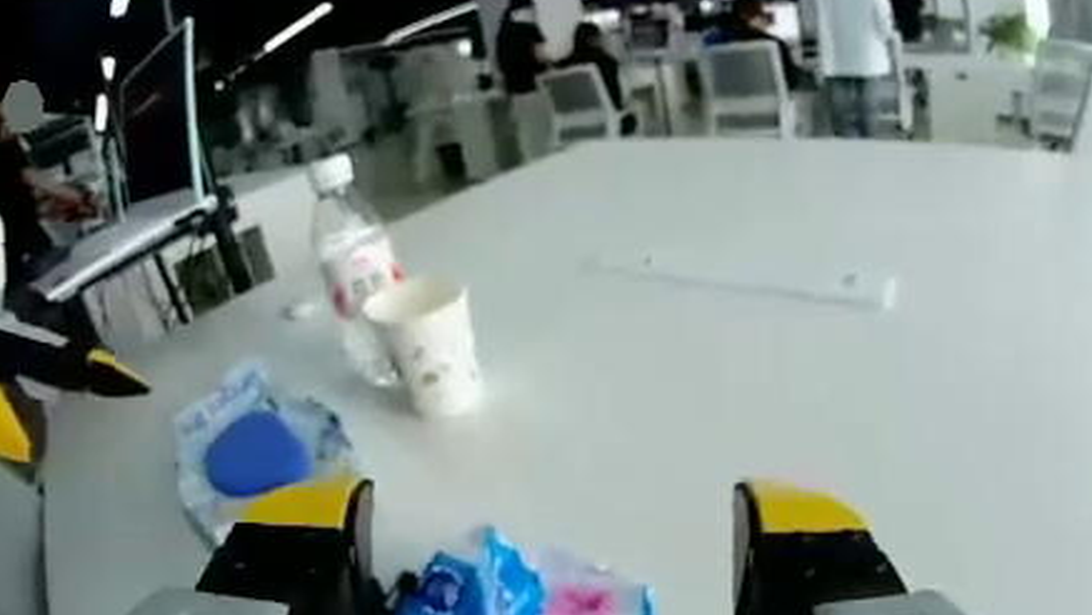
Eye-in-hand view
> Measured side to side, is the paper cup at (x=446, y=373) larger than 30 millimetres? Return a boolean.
True
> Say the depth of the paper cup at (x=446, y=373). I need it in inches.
Around 13.0 inches.
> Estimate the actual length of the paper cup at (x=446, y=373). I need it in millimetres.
Approximately 100 millimetres.
